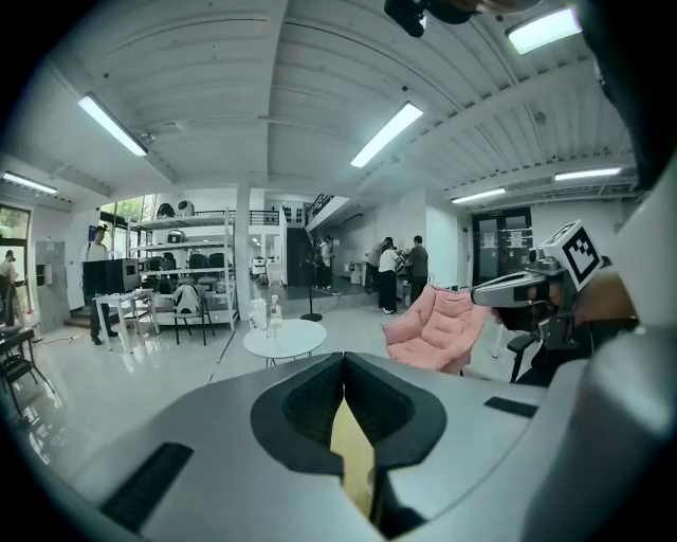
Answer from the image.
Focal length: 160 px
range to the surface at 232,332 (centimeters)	219.4
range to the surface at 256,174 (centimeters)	272.0
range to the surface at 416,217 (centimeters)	357.8
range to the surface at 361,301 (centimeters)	388.3
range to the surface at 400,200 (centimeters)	391.7
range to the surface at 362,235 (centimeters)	526.9
